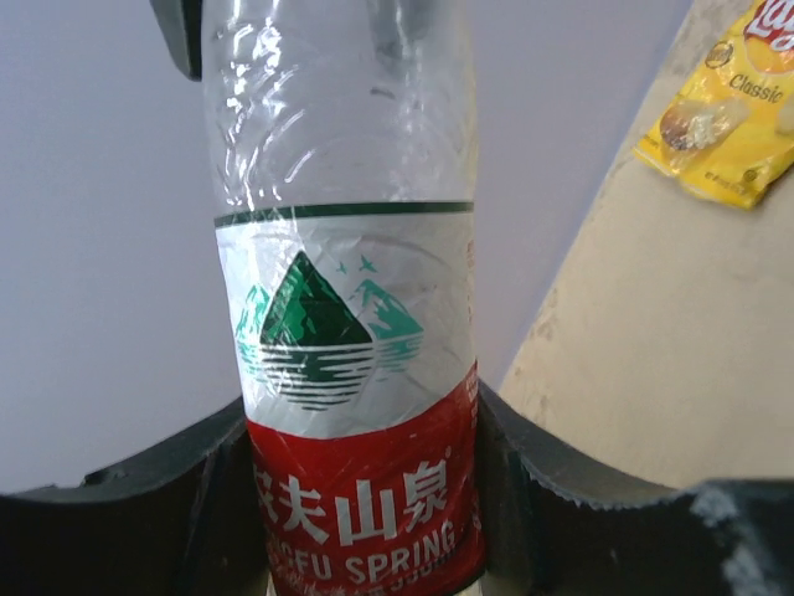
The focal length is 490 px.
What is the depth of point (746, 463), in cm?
34.2
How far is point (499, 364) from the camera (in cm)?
69.6
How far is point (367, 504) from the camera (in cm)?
8.7
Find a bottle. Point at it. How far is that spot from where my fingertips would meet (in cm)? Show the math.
Where the fingertips would meet: pixel (378, 381), depth ≈ 14.8 cm
Bottle: pixel (340, 99), depth ≈ 8.0 cm
Forward = object depth − fingertip depth = 8.0 − 14.8 = -6.8 cm
Right of the fingertips ≈ -0.3 cm
Down from the fingertips ≈ -5.8 cm
Straight-line distance = √(forward² + right² + down²) = √((-6.8)² + (-0.3)² + (-5.8)²) = 8.9 cm
